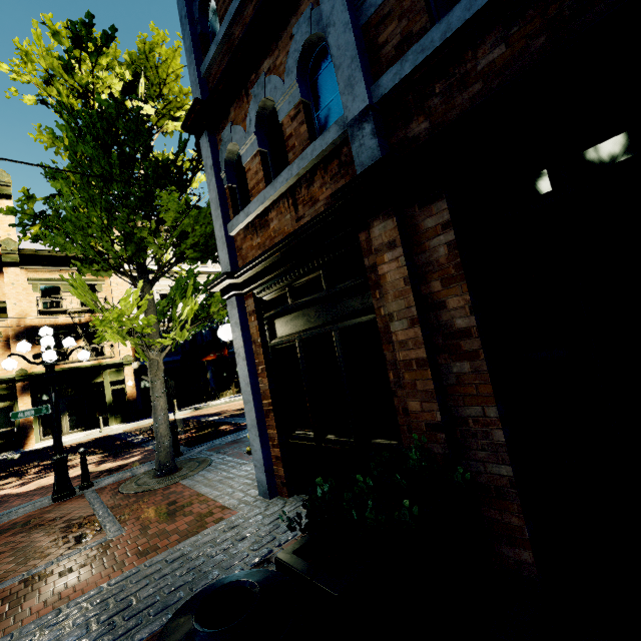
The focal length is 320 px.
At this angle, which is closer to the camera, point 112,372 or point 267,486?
point 267,486

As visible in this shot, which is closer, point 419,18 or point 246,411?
point 419,18

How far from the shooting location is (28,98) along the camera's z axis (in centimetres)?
662

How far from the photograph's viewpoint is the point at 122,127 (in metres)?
6.25

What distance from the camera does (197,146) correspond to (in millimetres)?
7531

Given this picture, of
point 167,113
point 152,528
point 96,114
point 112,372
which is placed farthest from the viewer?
point 112,372

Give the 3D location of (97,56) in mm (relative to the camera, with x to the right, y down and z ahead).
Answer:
(-4169, -4937, 5996)

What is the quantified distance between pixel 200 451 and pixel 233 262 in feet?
19.5

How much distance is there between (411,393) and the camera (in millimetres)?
2781

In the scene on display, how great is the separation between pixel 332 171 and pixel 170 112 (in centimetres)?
773

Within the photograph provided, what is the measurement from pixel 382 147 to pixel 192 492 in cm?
608

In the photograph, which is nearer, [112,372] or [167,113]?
[167,113]

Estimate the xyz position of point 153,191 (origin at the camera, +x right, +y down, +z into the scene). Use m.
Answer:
(-3.63, -2.80, 6.98)

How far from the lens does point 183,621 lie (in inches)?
54.7

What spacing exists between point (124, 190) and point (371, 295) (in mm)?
5862

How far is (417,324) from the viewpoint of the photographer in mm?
2688

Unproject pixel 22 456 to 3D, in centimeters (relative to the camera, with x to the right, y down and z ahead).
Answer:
(-1421, 647, 1529)

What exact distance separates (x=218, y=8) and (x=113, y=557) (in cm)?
792

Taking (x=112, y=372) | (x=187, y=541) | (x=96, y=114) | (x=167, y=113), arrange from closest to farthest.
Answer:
(x=187, y=541) < (x=96, y=114) < (x=167, y=113) < (x=112, y=372)

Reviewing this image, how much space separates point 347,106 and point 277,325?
2.88 metres

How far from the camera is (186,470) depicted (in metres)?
7.01

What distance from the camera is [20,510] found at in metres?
6.65

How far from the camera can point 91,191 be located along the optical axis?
19.8 feet
